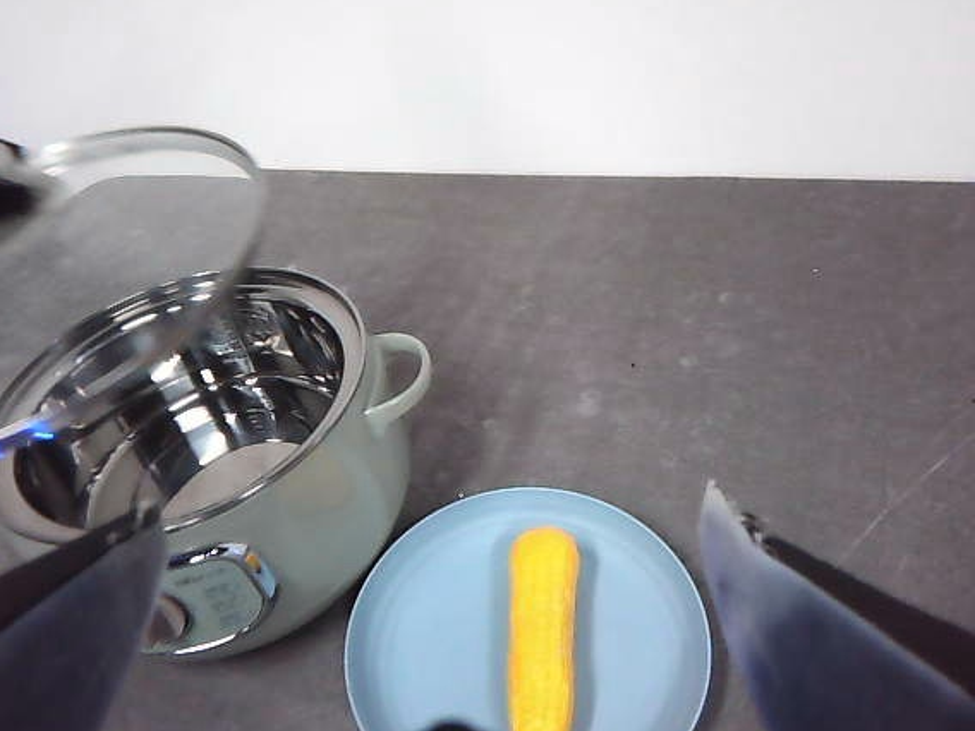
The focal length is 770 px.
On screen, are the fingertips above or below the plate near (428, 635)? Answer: above
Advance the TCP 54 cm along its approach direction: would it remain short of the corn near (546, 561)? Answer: no
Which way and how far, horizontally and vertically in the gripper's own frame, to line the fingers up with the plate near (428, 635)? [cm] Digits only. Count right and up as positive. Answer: [-0.6, -23.5]
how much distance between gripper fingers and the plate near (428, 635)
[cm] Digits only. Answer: 34.6
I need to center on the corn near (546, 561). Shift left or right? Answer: right
